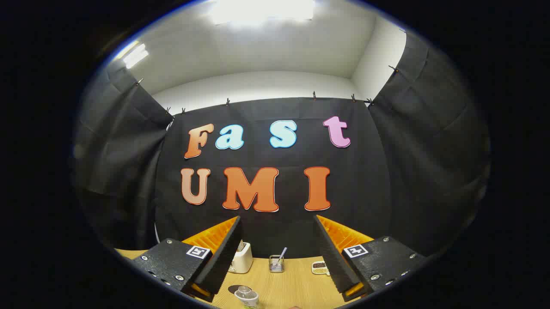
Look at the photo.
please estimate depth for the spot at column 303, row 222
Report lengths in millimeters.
It's about 665 mm away.
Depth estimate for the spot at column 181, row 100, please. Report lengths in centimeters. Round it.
164 cm, roughly.
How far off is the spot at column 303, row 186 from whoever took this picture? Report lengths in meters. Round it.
Somewhere near 0.74 m.
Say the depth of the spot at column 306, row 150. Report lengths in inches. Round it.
Roughly 32 in from the viewpoint.
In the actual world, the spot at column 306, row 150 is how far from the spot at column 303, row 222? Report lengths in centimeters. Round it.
It's about 47 cm.
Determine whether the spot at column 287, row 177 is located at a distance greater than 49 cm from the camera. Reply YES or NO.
YES
